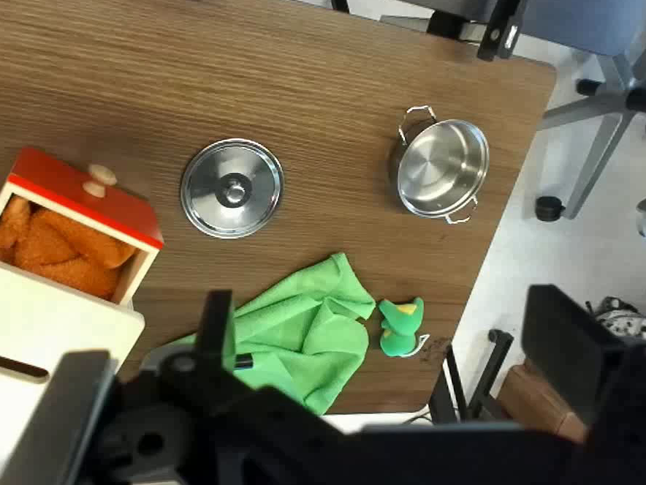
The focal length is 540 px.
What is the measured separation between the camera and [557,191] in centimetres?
170.6

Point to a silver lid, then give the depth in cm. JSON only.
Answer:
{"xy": [233, 189], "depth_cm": 50.1}

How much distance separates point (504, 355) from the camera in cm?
191.5

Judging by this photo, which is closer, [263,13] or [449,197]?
[263,13]

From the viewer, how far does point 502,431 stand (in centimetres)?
10.1

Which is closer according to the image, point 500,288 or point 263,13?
point 263,13

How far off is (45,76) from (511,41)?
1.294ft

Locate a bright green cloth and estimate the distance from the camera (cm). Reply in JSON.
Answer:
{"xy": [306, 328], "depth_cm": 58.7}

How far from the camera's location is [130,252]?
42.2cm

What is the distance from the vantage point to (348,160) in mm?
531

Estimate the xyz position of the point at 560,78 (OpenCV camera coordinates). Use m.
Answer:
(0.641, -0.443, 1.500)

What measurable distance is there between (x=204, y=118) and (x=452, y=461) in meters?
0.43

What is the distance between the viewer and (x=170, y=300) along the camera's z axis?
53.4 cm

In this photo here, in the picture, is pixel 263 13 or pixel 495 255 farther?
pixel 495 255

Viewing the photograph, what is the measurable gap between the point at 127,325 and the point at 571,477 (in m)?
0.38

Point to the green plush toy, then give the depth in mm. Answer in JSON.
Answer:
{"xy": [401, 326], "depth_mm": 642}

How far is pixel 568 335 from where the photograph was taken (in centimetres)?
14.4

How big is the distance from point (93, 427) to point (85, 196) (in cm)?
35.8

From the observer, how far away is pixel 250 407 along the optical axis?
9.3 cm

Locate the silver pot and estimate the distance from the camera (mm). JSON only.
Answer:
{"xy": [443, 167], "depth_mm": 569}

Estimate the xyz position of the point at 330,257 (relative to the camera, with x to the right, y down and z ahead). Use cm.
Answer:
(0.8, 1.6, 56.9)
